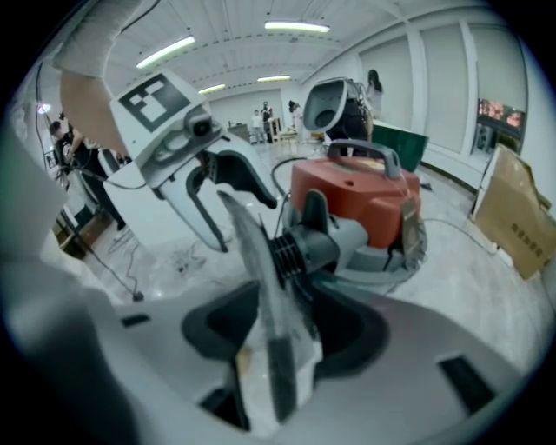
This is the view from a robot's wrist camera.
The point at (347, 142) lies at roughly 7.6 inches from the camera.
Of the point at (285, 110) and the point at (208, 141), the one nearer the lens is the point at (208, 141).
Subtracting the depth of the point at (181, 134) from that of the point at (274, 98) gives 193.9 inches.
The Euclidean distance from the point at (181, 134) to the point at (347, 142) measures 9.5 inches.
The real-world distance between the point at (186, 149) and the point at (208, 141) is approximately 1.0 inches.
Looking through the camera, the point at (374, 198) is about 4.9 inches away.
